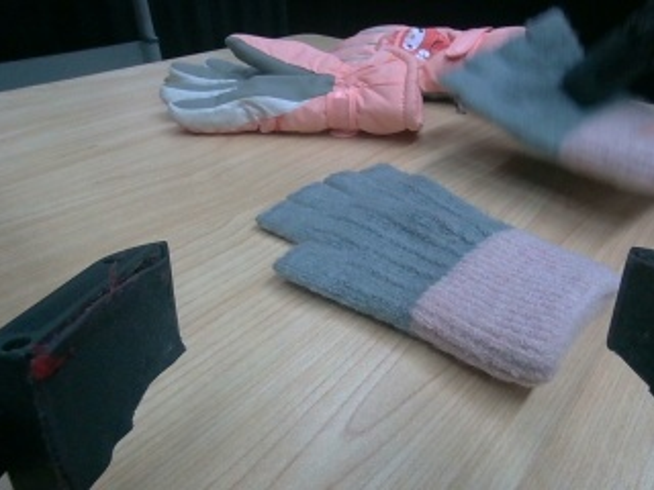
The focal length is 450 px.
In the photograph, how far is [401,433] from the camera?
0.138 metres

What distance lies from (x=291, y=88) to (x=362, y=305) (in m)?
0.210

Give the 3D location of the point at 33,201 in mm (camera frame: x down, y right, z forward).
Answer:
(-25, -167, 262)

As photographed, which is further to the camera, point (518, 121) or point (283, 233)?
point (518, 121)

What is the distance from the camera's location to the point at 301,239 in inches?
8.55

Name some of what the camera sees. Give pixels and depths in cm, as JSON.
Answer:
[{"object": "pink padded gloves", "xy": [328, 76], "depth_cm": 33.1}]

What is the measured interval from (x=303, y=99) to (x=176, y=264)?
166mm

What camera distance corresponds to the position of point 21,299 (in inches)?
7.63

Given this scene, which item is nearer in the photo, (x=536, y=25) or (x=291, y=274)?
(x=291, y=274)

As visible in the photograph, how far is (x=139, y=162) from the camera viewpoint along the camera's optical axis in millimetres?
302

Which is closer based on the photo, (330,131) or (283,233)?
(283,233)

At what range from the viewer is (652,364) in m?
0.076

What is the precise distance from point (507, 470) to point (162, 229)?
191 millimetres

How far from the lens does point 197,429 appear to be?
0.141 meters

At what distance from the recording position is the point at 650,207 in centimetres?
24.5

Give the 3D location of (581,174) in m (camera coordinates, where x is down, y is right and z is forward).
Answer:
(-0.046, 0.165, 0.278)

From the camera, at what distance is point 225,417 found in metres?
0.145
